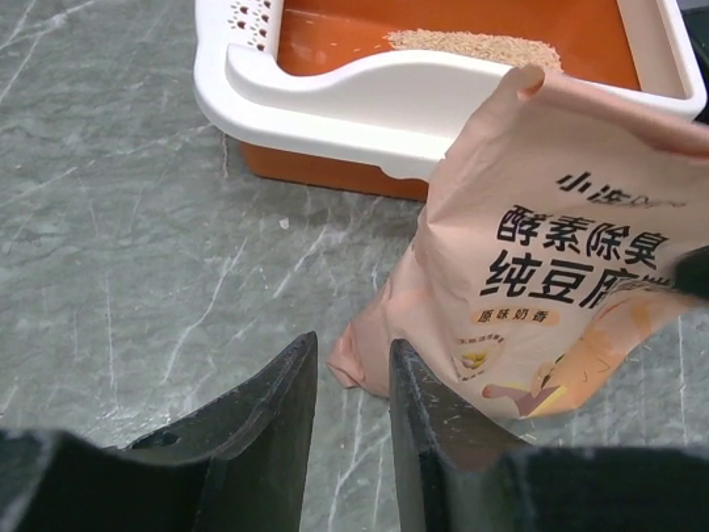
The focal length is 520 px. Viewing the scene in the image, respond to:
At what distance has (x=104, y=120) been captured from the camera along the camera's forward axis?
45.6 cm

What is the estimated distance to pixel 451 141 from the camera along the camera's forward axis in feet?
1.21

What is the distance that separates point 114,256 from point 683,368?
499 millimetres

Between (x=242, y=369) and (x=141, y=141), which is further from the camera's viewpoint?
(x=141, y=141)

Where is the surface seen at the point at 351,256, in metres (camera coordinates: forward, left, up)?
(0.440, 0.003, 0.008)

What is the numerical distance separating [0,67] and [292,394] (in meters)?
0.50

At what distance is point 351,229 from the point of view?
17.81 inches

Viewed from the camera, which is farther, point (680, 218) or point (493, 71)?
point (493, 71)

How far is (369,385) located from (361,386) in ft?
0.05

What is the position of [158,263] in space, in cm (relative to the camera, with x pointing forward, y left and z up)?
(40.7, 15.3, 0.2)

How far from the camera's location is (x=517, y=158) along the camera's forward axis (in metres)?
0.19

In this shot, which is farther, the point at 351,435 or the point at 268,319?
the point at 268,319

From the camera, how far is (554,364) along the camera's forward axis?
1.013 feet

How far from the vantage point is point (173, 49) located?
0.51 m

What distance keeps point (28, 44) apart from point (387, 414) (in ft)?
1.50

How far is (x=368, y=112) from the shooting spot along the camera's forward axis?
0.35 meters

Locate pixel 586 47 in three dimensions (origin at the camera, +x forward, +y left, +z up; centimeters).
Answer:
(53.0, -24.1, 22.6)

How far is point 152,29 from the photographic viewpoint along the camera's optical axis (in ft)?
1.68

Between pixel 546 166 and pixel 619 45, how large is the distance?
369 millimetres

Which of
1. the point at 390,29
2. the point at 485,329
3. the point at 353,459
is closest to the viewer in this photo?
the point at 485,329

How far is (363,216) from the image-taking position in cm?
46.1

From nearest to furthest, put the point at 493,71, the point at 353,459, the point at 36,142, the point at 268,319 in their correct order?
the point at 493,71, the point at 353,459, the point at 268,319, the point at 36,142
